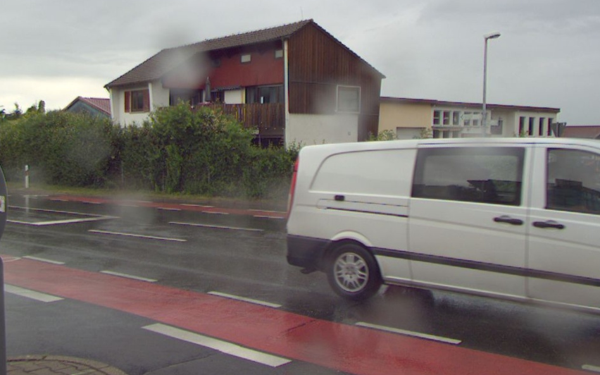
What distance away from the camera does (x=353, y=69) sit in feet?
118

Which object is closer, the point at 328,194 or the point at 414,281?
the point at 414,281

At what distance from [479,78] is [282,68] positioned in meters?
10.8

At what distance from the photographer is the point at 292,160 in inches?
314

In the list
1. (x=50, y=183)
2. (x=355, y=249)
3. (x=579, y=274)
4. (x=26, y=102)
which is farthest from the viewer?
(x=26, y=102)

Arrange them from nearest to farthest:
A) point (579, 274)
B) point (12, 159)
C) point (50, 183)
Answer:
1. point (579, 274)
2. point (50, 183)
3. point (12, 159)

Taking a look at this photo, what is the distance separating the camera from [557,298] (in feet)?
21.1

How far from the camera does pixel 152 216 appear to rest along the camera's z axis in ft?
85.5

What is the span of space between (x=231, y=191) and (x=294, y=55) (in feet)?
81.9

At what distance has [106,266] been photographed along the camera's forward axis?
8.54 meters

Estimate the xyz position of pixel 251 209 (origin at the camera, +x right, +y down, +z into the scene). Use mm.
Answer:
(-643, 276, 8248)

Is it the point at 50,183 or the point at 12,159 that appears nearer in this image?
the point at 50,183

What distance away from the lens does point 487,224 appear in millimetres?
6711

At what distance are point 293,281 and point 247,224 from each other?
3.19 feet

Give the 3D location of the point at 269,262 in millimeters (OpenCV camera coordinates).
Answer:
(-400, 933, 8100)

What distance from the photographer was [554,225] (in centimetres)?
640

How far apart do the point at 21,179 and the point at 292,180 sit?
2550cm

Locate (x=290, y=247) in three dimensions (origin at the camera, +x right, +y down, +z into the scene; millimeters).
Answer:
(-134, 721, 7915)

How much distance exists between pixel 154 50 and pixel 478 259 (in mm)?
37852

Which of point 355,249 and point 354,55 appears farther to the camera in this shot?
point 354,55

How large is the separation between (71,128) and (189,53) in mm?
11473

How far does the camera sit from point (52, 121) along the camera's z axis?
29207 mm

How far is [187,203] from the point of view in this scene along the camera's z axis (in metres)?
25.3
